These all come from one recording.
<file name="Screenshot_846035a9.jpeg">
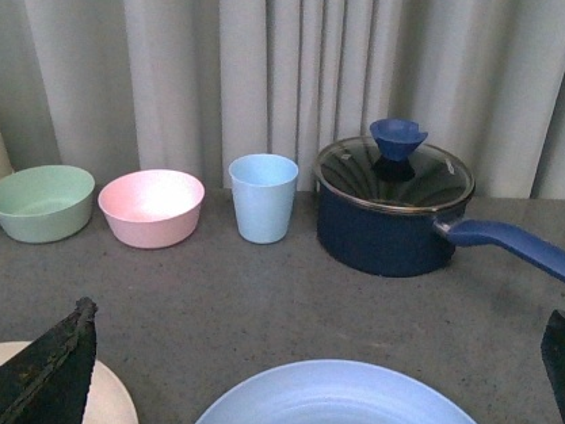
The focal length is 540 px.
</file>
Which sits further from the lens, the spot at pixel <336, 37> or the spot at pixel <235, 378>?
the spot at pixel <336, 37>
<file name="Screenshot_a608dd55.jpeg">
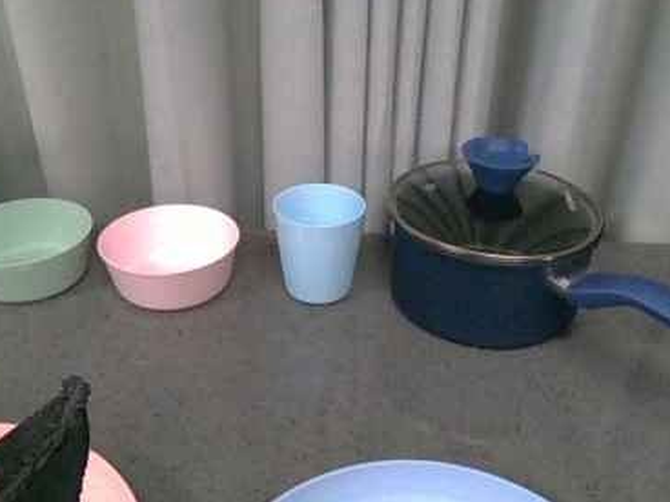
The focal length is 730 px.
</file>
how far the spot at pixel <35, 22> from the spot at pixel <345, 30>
approx. 0.266 metres
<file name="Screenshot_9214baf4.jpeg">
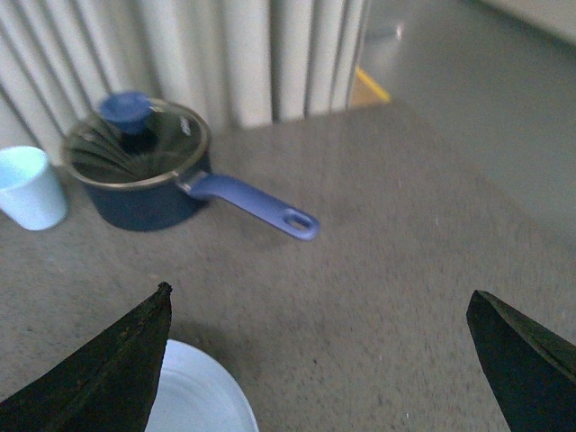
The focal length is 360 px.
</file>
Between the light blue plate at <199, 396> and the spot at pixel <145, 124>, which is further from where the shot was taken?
the spot at pixel <145, 124>
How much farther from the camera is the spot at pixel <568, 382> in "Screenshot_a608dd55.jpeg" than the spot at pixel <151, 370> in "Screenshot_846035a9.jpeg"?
0.084 metres
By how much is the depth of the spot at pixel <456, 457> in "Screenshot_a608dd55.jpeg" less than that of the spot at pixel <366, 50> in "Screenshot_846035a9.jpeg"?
0.154 metres
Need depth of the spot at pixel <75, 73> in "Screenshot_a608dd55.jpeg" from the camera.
approx. 0.661 metres
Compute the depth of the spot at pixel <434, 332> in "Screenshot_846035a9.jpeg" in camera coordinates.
approx. 0.496 metres
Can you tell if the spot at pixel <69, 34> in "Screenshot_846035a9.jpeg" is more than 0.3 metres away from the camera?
yes
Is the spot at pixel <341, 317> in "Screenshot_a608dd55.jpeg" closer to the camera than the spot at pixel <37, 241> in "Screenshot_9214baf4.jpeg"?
no
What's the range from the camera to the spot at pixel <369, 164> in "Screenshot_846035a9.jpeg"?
approx. 0.590 metres
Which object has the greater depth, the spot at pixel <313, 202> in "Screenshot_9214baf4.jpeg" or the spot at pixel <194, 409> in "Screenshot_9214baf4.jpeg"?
the spot at pixel <313, 202> in "Screenshot_9214baf4.jpeg"
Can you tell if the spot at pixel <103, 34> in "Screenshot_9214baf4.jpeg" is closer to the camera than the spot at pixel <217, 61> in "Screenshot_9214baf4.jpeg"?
yes
